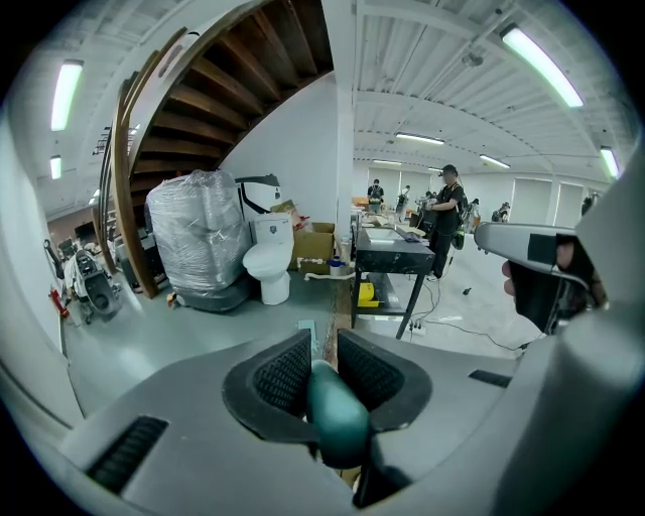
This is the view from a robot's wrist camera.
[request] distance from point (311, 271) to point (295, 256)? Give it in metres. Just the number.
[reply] 0.269
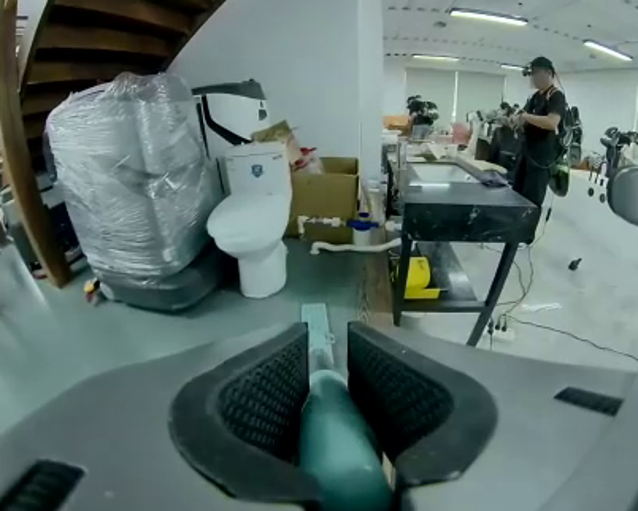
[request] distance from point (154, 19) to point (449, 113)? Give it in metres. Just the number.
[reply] 6.868
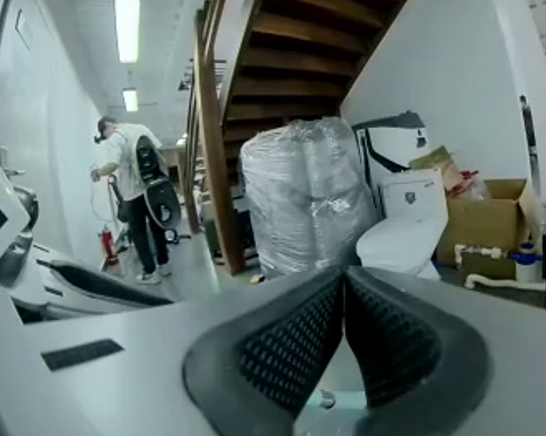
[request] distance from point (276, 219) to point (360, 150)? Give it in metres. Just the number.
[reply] 0.918
